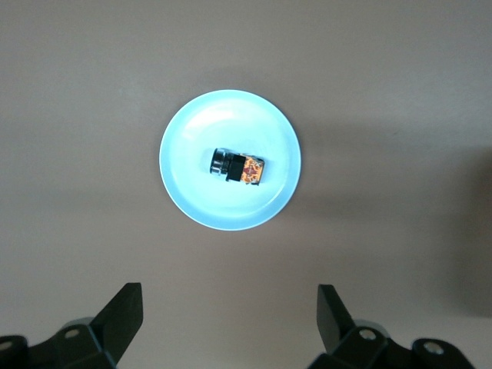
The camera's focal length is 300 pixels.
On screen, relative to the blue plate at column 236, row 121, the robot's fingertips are lower.
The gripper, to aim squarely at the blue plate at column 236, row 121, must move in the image up.
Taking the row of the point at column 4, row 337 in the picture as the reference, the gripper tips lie above it.
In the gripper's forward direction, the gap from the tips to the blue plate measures 9.3 inches.
